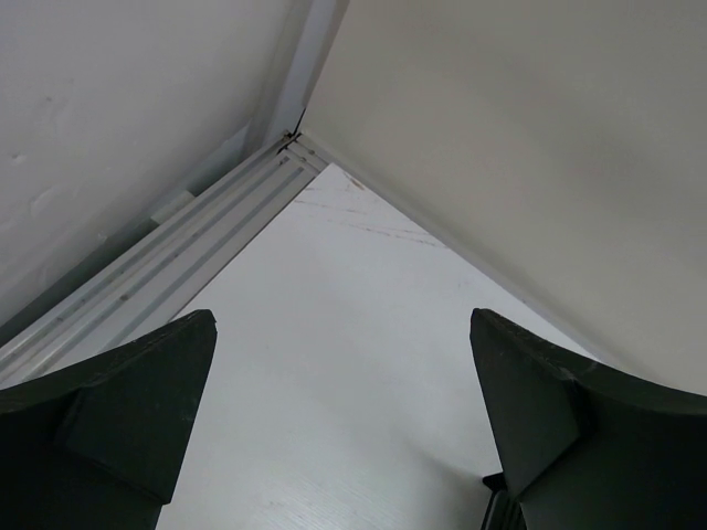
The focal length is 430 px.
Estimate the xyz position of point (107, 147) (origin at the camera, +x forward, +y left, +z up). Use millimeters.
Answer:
(429, 250, 124)

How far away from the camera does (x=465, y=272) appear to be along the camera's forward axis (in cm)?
73.2

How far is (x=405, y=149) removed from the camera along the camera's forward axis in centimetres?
69.7

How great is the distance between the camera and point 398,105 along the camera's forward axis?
2.143ft

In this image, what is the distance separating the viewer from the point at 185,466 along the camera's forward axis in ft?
1.338

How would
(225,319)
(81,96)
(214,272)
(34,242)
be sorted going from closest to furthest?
(81,96) < (34,242) < (225,319) < (214,272)

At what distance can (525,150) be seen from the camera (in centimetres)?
61.4

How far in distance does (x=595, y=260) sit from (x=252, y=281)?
528 millimetres

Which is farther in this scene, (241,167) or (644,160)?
(241,167)

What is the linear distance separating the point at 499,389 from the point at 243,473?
0.380m

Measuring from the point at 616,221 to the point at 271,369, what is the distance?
0.526m

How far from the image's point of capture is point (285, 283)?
56.7cm

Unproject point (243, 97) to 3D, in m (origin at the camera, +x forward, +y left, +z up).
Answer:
(0.690, 0.181, 0.279)

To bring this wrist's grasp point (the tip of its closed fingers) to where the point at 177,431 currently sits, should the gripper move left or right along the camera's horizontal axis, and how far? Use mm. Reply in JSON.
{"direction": "left", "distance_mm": 44}

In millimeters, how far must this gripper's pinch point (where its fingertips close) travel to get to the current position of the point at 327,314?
423

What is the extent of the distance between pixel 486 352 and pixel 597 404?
0.061 m

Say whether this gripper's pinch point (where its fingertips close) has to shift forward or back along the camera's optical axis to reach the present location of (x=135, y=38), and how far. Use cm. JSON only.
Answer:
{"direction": "forward", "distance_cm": 21.6}

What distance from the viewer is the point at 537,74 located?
1.787 feet

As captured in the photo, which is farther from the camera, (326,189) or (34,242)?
(326,189)

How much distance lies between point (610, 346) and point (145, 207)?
80.6cm

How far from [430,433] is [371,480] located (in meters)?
0.102

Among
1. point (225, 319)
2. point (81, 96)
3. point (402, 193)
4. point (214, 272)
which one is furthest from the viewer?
point (402, 193)

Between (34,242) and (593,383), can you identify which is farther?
(34,242)

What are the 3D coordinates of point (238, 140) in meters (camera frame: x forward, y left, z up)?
(0.795, 0.219, 0.241)

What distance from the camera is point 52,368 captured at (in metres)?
0.420

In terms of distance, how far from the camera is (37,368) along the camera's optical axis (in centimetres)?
41.7

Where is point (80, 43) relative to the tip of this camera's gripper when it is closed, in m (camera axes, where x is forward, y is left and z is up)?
(0.166, 0.198, 0.184)
